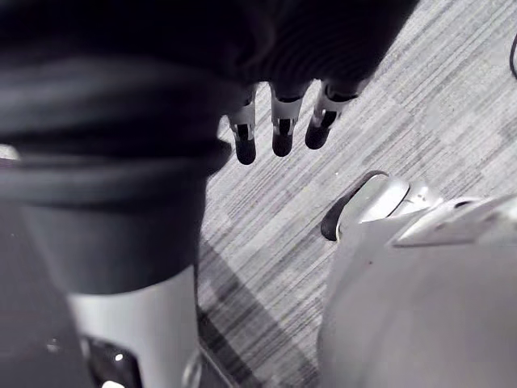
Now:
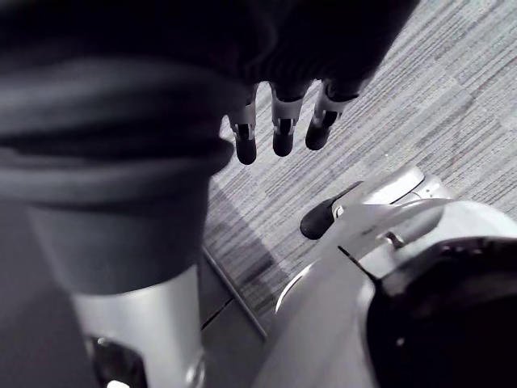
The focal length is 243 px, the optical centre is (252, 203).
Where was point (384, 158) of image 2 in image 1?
[335, 177]
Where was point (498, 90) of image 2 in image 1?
[434, 107]
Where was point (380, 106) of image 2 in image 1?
hidden
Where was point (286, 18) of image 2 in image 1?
on the gripper
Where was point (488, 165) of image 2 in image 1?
[431, 179]
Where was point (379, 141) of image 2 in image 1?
[328, 161]
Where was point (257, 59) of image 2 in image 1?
on the gripper
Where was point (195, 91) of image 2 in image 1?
on the gripper
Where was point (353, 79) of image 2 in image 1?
on the gripper
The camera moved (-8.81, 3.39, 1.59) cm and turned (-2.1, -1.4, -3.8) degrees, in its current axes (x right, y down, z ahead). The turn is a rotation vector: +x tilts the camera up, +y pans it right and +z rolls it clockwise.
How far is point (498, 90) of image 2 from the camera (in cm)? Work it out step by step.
In image 1: (434, 107)
Lens distortion: too large to triangulate
Depth by eye ≈ 48.9 cm
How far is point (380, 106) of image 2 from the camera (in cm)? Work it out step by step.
In image 1: hidden, so can't triangulate
Depth by eye ≈ 55.9 cm
